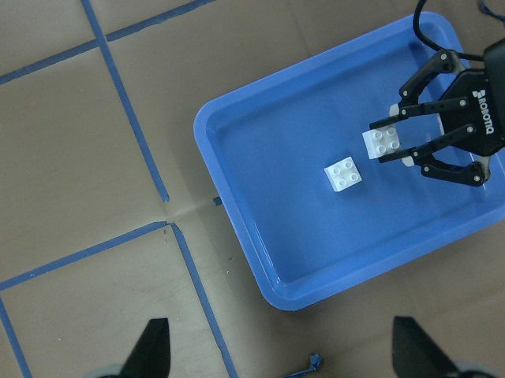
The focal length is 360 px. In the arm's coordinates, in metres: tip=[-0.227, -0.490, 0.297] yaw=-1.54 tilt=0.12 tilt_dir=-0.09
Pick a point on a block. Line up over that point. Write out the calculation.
Block: pixel (342, 173)
Spot straight below the gripper: (261, 238)
Gap right in the image ~ 0.099 m
Gap up in the image ~ 0.081 m
Image right, in the arm's axes = (cos(yaw), sin(yaw)) = (cos(-1.54), sin(-1.54)) = (0.031, -1.000)
Image up, in the arm's axes = (-sin(yaw), cos(yaw)) = (1.000, 0.031)
Move = gap right * image right + gap up * image up = 0.099 * (0.031, -1.000) + 0.081 * (1.000, 0.031) = (0.084, -0.096) m
New position = tip + move = (-0.227, -0.490) + (0.084, -0.096) = (-0.143, -0.586) m
Length of the move = sqrt(0.084**2 + (-0.096)**2) = 0.128 m
Lined up to begin with (within 0.02 m)? 0.128 >= 0.02, so no
